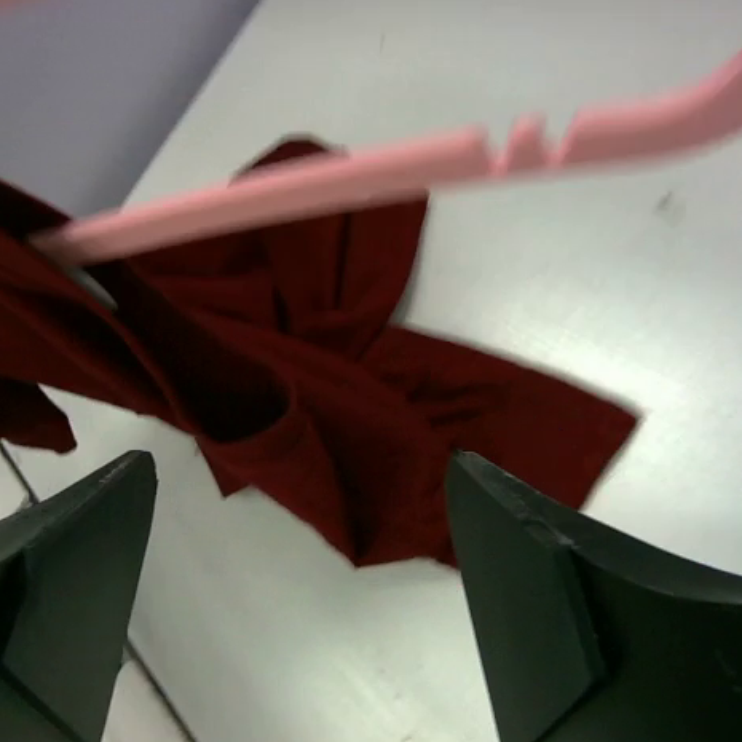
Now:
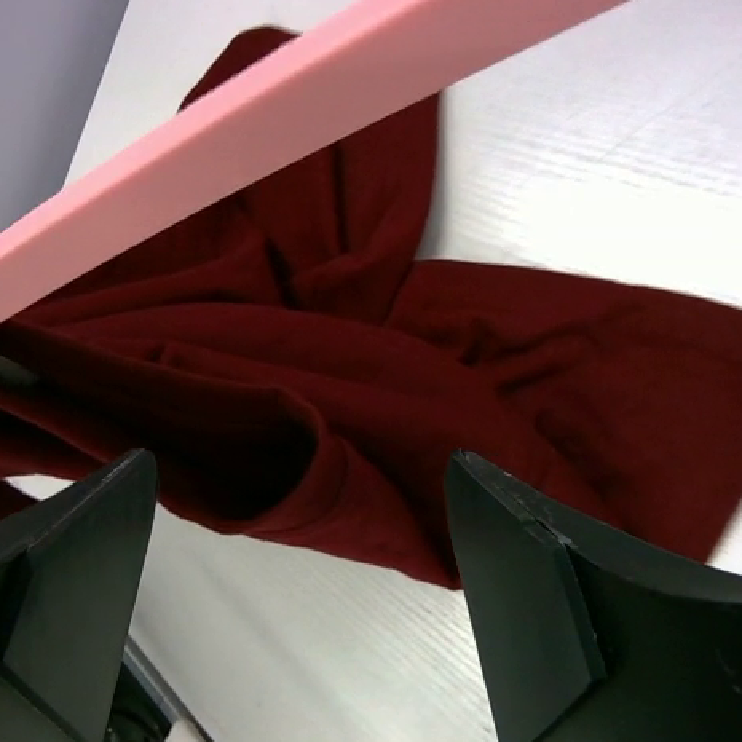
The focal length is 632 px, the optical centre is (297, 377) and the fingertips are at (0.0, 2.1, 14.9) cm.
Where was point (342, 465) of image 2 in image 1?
[300, 429]
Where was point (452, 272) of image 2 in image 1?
[410, 337]
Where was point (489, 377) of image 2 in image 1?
[422, 412]
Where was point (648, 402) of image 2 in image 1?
[525, 444]
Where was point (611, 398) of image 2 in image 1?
[502, 437]
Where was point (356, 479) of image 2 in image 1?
[307, 444]
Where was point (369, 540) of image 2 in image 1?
[303, 493]
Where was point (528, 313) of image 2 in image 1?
[457, 373]
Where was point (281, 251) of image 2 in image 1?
[284, 300]
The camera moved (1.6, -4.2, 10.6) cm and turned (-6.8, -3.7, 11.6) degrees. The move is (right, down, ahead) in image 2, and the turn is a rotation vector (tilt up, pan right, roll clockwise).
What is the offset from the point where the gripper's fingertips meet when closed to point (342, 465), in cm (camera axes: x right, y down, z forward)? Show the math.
Match in image 1: (300, 429)
Lens distortion: small
Corrected for the turn = (300, 429) rotated by (6.8, 3.7, -11.6) degrees = (343, 349)
Disparity in y = 349 − 465 = -116 px
Pixels from centre = 349 − 377 = -28 px
Depth = (focal length × move down − pixels from centre × move ahead) / disparity = (632 × (-4.2) − (-28) × 10.6) / (-116) = (-2654.4 − (-296.8)) / (-116) = -2357.6 / (-116) = 20.3 cm
Right of the camera = (x − centre x) × depth / focal length = (342 − 297) × 20.3 / 632 = 1.4 cm
Down from the camera = (y − centre y) × depth / focal length = (465 − 377) × 20.3 / 632 = 2.8 cm
Offset = (right, down, depth) − fingertips = (1.4, 2.8, 20.3) − (0.0, 2.1, 14.9) = (1.4, 0.7, 5.4) cm
Is that point where the fingertips would close? no
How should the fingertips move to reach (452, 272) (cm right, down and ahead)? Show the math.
Match in image 1: (410, 337)
Lens distortion: small
Corrected for the turn = (410, 337) rotated by (6.8, 3.7, -11.6) degrees = (436, 233)
Disparity in y = 233 − 272 = -39 px
Pixels from centre = 233 − 377 = -144 px
Depth = (focal length × move down − pixels from centre × move ahead) / disparity = (632 × (-4.2) − (-144) × 10.6) / (-39) = (-2654.4 − (-1526.4)) / (-39) = -1128 / (-39) = 28.9 cm
Right of the camera = (x − centre x) × depth / focal length = (452 − 297) × 28.9 / 632 = 7.1 cm
Down from the camera = (y − centre y) × depth / focal length = (272 − 377) × 28.9 / 632 = -4.8 cm
Offset = (right, down, depth) − fingertips = (7.1, -4.8, 28.9) − (0.0, 2.1, 14.9) = (7.1, -6.9, 14.0) cm
Is that point where the fingertips would close? no
